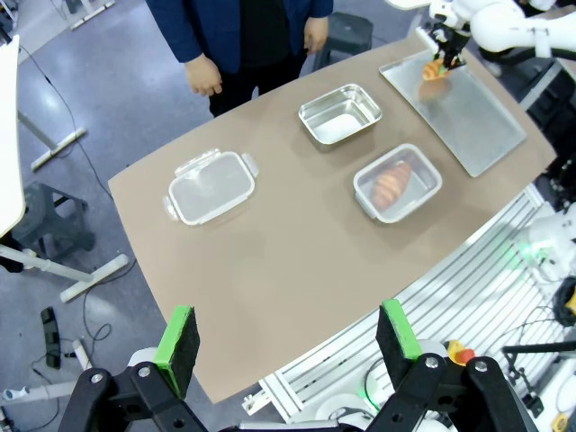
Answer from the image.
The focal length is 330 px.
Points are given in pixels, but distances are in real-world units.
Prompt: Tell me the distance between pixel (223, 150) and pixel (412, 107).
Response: 52.0 centimeters

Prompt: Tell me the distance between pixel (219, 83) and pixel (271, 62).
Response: 18.0 centimeters

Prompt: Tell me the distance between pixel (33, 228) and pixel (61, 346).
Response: 72.0 centimeters

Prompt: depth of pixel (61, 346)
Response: 141.8 centimeters

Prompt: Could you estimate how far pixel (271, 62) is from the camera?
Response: 89.2 centimeters

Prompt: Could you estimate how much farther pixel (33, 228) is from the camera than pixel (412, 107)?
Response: 34.9 centimeters

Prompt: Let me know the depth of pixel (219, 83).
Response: 82.5 centimeters

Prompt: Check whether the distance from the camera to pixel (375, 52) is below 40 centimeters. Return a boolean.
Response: False

